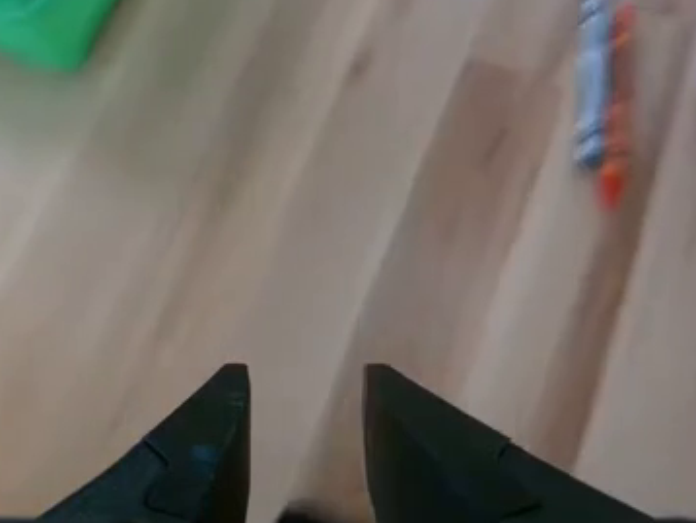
Figure out if the end effector must move up or down in its own image frame to point at the green bin at [49, 2].

Up.

Quick sanity check: is the grey-blue crayon at [597, 2] closer than 500 millimetres to the end effector tips? Reply YES or NO.

YES.

Distance from the jaw tips to the green bin at [49, 2] along the approach axis? Use millimeters. Roughly is fine. Don't use digits.

One hundred fifty millimetres.

Give the lateral move that would center the gripper on the green bin at [49, 2]. Use millimeters. Roughly is fine. Don't use digits.

Left eighty-five millimetres.

